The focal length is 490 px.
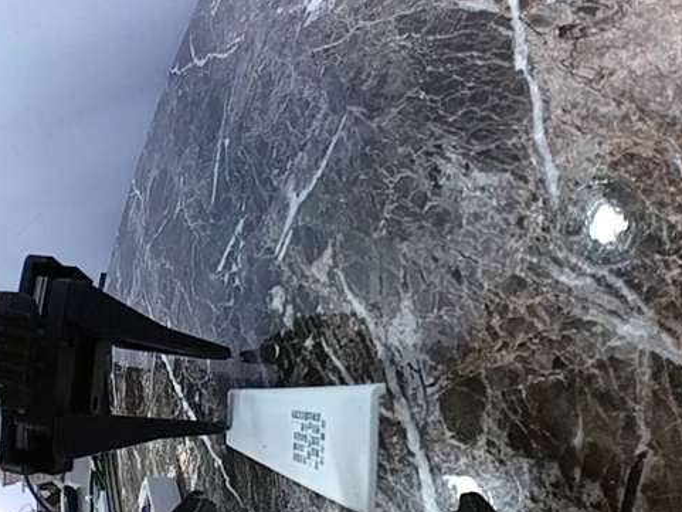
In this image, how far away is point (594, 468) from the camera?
0.085 meters

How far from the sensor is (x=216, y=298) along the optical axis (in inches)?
10.69

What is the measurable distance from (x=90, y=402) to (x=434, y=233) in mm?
189

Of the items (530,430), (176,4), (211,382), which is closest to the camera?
(530,430)

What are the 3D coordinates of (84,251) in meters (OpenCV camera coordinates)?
(-0.403, -0.009, 0.693)

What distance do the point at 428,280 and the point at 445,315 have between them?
0.013 meters

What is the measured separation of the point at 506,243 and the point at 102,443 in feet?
0.598

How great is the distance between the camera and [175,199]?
0.397 metres

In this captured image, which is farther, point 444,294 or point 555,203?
point 444,294

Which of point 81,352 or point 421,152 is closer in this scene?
point 421,152

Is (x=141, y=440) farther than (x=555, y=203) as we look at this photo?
Yes

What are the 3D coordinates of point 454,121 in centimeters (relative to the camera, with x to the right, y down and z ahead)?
(3.4, -4.1, 14.0)

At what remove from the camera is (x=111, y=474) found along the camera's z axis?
461 millimetres

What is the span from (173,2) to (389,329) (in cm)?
58.4

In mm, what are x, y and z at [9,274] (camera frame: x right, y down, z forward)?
(-536, 26, 661)

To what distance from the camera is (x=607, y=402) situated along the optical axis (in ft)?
0.285

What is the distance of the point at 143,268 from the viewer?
449 mm

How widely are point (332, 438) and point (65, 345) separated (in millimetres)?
128

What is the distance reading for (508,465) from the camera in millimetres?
102

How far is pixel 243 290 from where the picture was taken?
24.1 centimetres

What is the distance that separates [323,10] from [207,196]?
0.147m

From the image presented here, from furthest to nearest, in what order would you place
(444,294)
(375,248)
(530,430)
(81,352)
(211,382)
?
(211,382)
(81,352)
(375,248)
(444,294)
(530,430)

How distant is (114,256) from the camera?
64.8cm
